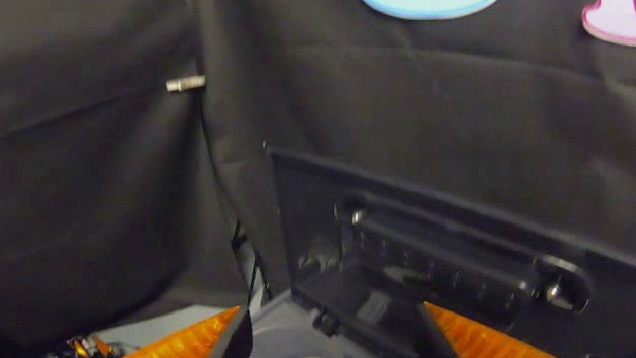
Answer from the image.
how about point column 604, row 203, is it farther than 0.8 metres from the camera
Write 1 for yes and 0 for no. 0
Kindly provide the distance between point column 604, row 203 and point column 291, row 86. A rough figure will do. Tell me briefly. Around 0.71 metres, point to point.
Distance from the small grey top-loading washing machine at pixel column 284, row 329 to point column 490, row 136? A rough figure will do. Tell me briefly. About 0.47 metres apart.
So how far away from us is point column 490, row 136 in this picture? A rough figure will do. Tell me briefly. Close to 0.51 metres.
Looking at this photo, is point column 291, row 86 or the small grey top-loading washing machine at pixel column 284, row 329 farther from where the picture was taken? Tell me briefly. Point column 291, row 86 lies farther out.
